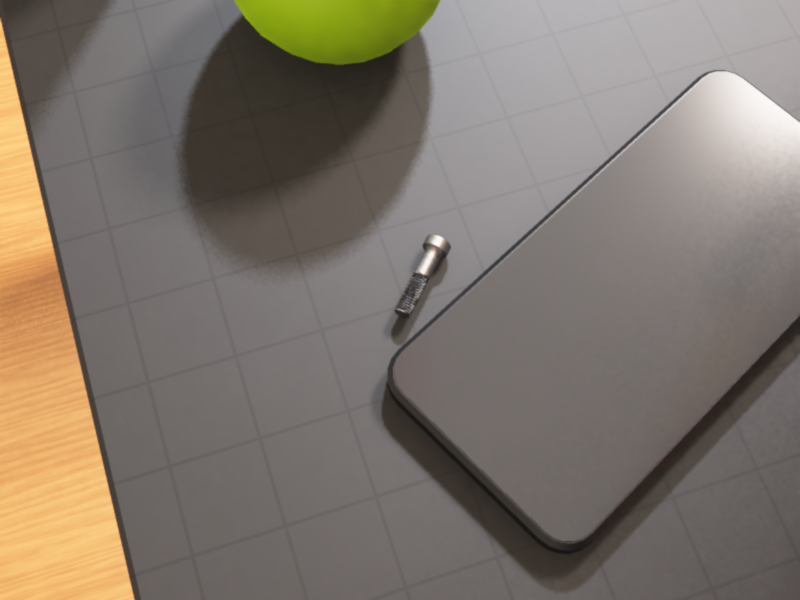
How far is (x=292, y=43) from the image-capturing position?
31.4 cm

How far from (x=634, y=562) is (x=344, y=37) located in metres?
0.164

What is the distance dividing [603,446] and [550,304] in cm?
4.3

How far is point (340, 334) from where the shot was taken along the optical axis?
30.8 centimetres

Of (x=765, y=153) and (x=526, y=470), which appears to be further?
(x=765, y=153)

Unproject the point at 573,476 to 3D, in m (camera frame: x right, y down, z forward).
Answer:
(0.045, 0.046, 0.284)

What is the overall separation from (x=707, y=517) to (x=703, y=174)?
10.1cm

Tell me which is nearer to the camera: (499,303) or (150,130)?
(499,303)

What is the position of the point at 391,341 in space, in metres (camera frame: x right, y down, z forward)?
(-0.002, 0.012, 0.307)

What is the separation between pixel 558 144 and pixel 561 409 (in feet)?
0.290

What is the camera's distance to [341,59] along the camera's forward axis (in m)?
0.320

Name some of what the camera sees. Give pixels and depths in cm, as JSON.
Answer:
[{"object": "bolt", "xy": [422, 273], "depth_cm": 30.9}]

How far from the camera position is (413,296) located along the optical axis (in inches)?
12.07

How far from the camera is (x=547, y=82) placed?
0.343 metres

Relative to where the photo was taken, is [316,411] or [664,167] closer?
[316,411]

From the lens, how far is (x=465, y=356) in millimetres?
297

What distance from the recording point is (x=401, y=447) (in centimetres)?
29.5

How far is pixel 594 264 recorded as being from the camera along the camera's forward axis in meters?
0.309
